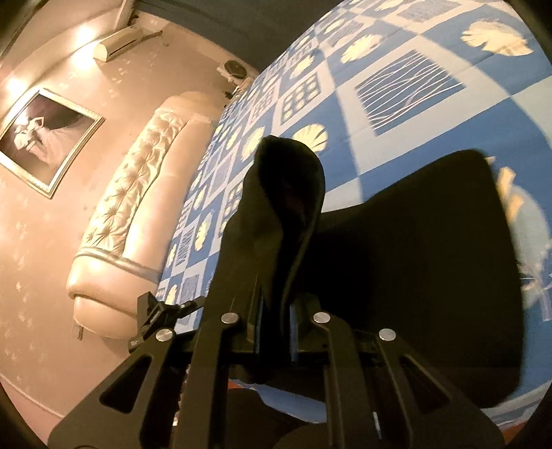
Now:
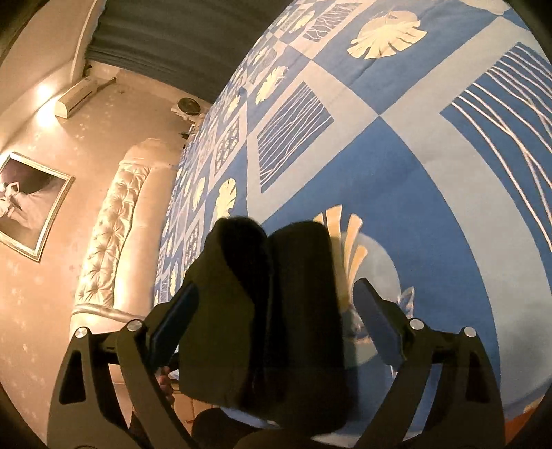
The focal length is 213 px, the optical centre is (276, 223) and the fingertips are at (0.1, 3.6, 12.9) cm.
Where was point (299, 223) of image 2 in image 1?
[466, 154]
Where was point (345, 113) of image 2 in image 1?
[476, 84]
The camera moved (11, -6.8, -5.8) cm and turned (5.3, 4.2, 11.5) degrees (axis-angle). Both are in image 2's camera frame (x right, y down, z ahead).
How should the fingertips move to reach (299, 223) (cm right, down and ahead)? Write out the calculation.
Same point in image 1: (466, 154)
Lens distortion: too large to triangulate
Depth by eye ≈ 18.2 cm
Right of the camera = (x - centre x) × depth / focal length = (299 - 276) × 18.2 / 213 = 2.0 cm
Down from the camera = (y - centre y) × depth / focal length = (223 - 223) × 18.2 / 213 = 0.0 cm
Offset = (right, down, depth) - fingertips = (2.0, 0.0, 18.2) - (0.1, 3.6, 12.9) = (1.9, -3.6, 5.3) cm
If I closed now, would that point be between the fingertips? no
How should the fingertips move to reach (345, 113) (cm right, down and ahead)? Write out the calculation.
Same point in image 1: (476, 84)
Lens distortion: too large to triangulate
Depth by eye ≈ 20.8 cm
Right of the camera ≈ 7.7 cm
Down from the camera ≈ -12.3 cm
Offset = (right, down, depth) - fingertips = (7.7, -12.3, 20.8) - (0.1, 3.6, 12.9) = (7.6, -15.9, 7.9) cm
If I closed now, would that point be between the fingertips? no
